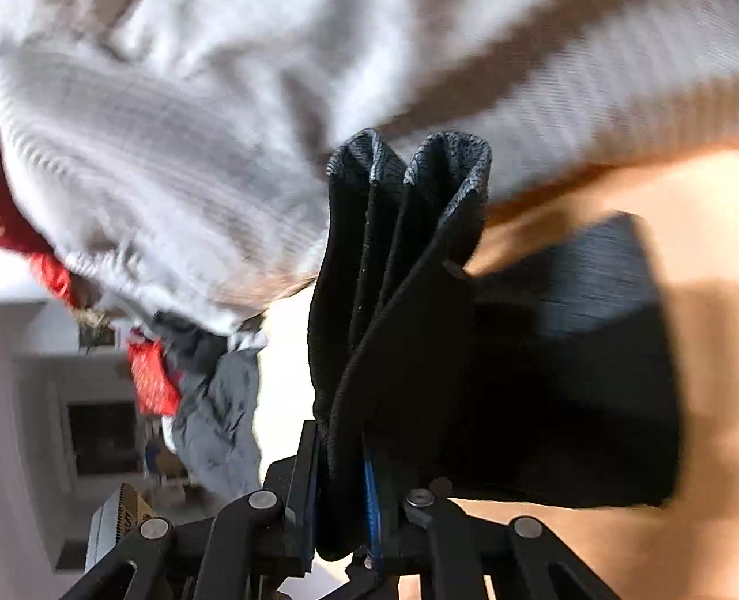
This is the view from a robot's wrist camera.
Find the depth of the point at x=587, y=83. (in m)
Answer: 0.137
Where along the depth axis is the point at x=100, y=102, counting from the camera? (in m)
Answer: 0.208
Say the depth of the point at x=206, y=240. (in m)
Answer: 0.397
